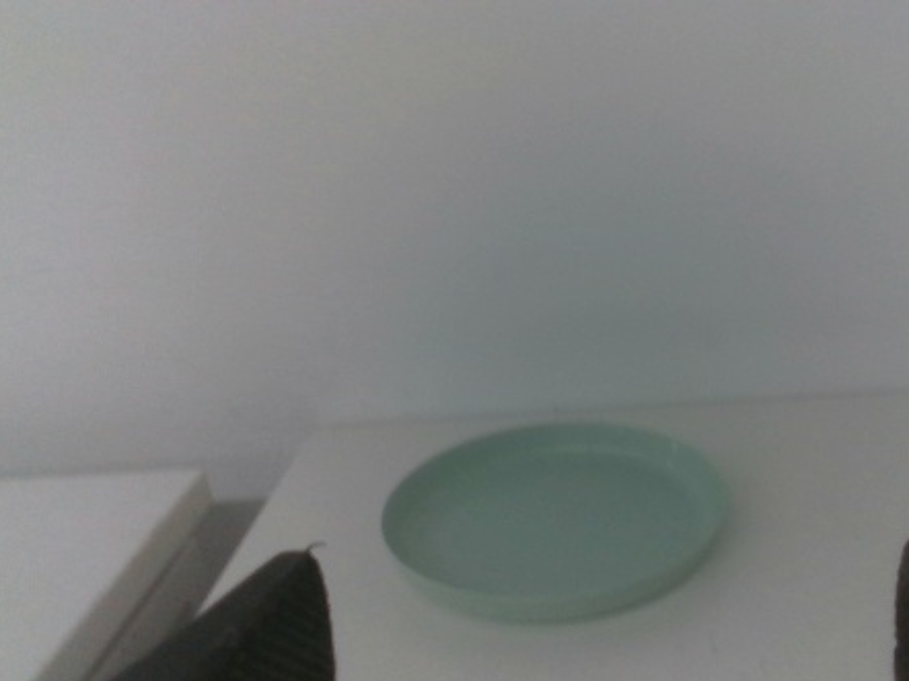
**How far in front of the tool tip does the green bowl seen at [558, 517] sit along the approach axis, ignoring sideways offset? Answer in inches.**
14.5 inches

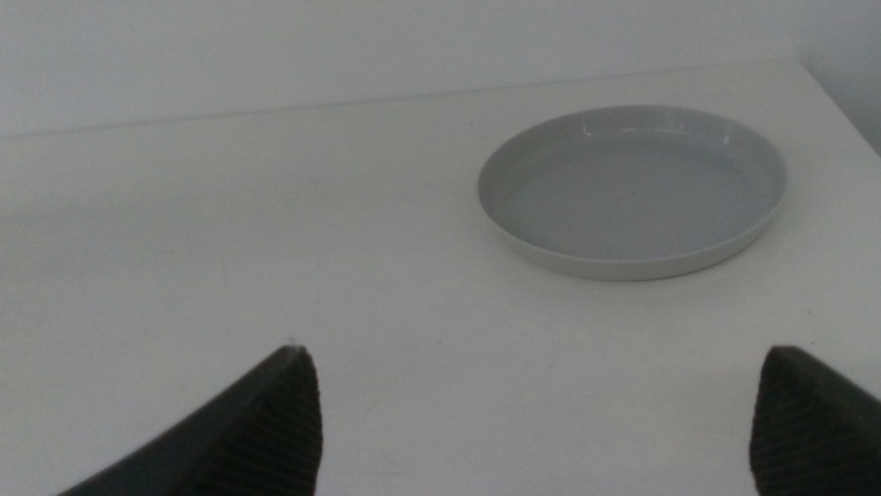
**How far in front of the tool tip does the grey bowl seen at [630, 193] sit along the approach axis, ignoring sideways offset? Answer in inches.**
12.9 inches

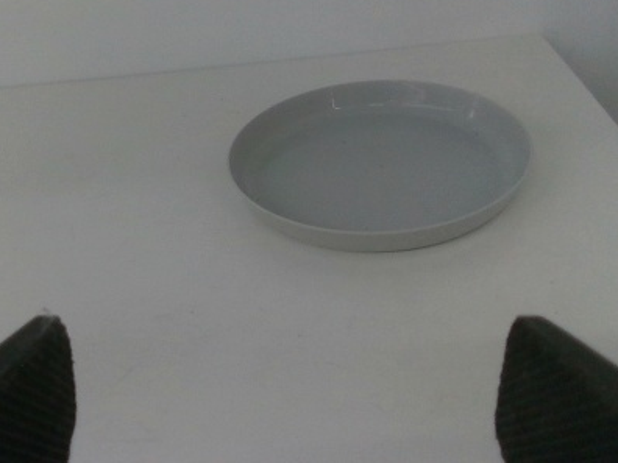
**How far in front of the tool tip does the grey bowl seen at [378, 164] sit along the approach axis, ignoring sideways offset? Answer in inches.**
13.0 inches

